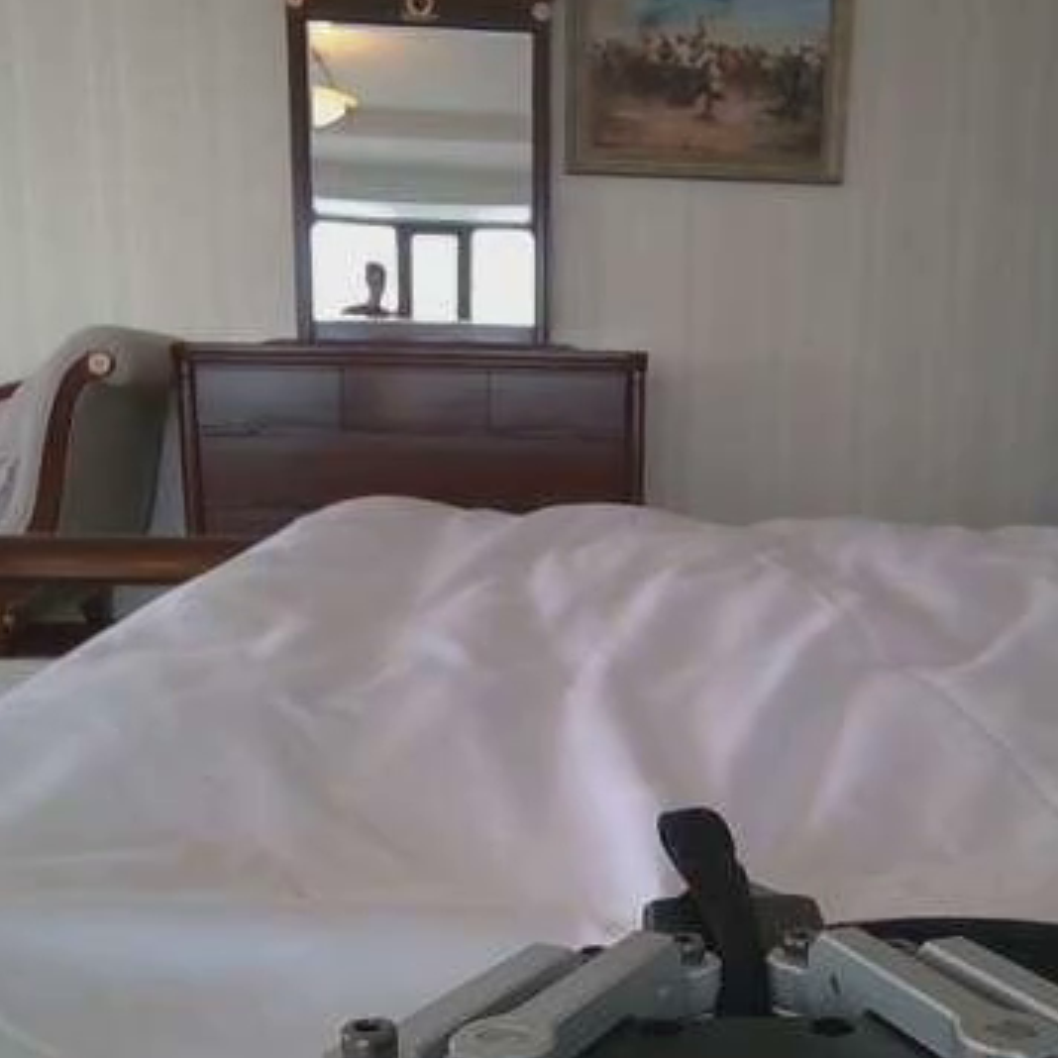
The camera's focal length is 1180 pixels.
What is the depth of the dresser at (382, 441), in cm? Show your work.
Physical size: about 113.6 cm
Edge pixels: (182, 441), (640, 441)
Size in pixels = 640 - 182 = 458 px
Depth = focal length * physical size / size in pixels = 1180 * 113.6 / 458 = 292.7 cm
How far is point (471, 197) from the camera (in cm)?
327.8
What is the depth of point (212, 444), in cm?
289.3
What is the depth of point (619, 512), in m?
1.428
